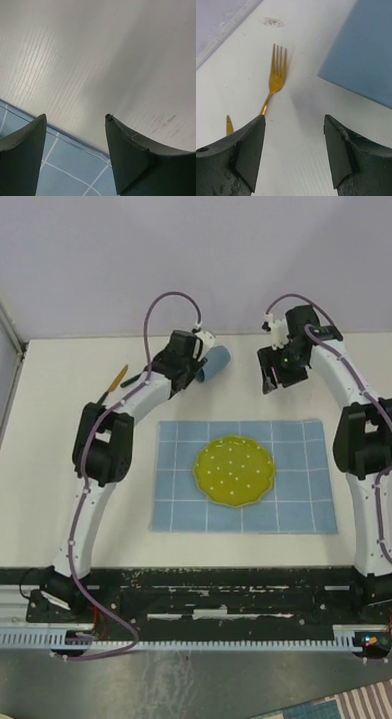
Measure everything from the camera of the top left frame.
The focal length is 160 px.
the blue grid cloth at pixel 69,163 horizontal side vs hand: left
